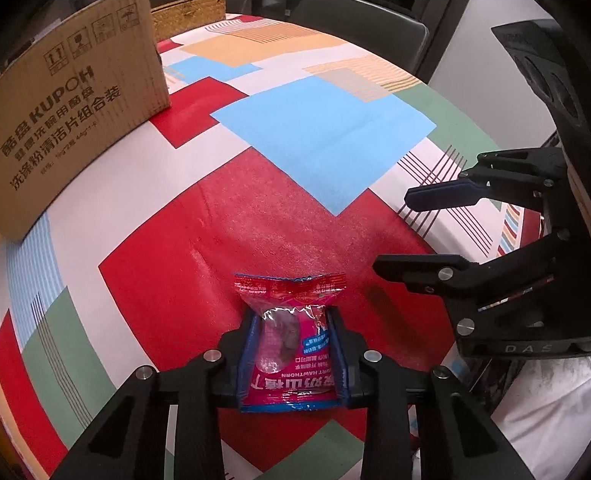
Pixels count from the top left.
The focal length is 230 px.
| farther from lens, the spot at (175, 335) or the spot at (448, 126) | spot at (448, 126) |
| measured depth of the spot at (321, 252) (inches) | 5.7 |
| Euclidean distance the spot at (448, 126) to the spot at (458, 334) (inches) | 12.1 |
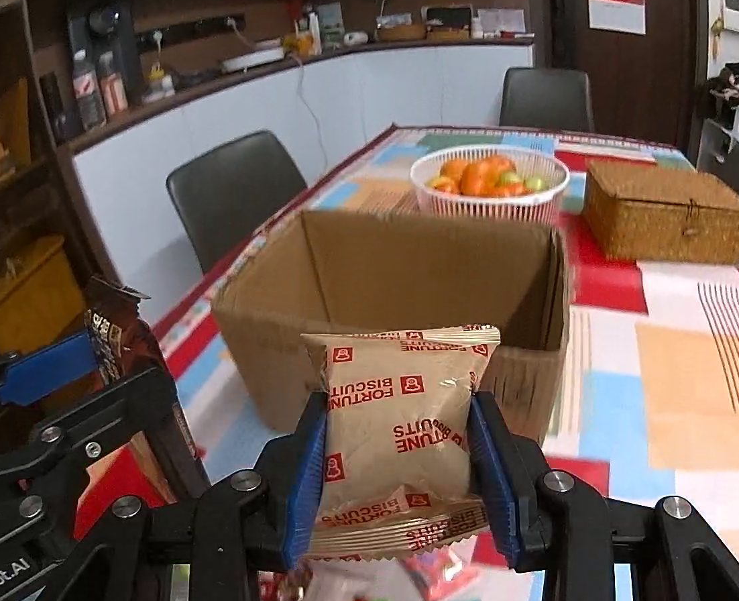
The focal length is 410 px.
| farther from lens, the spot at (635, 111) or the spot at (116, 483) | spot at (635, 111) |
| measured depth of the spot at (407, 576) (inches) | 9.5 |
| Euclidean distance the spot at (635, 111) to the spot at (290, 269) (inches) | 94.0 |
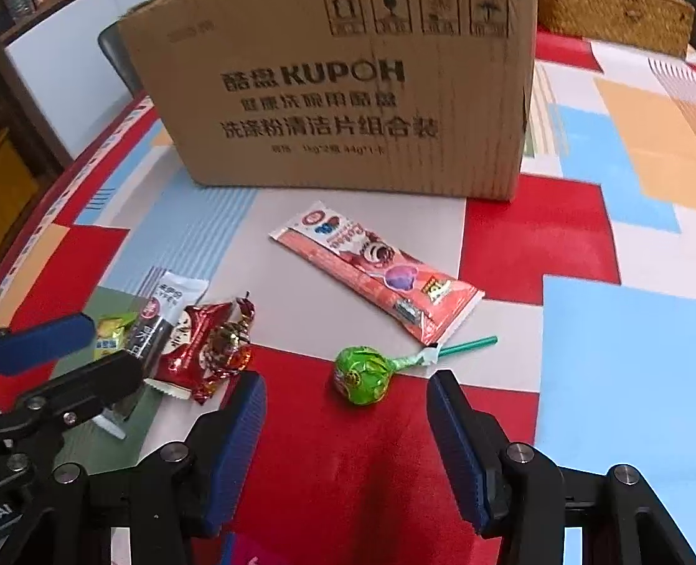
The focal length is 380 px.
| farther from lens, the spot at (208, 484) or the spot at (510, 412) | spot at (510, 412) |
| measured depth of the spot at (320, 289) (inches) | 8.2 |
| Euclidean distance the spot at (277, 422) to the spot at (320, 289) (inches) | 3.0 |
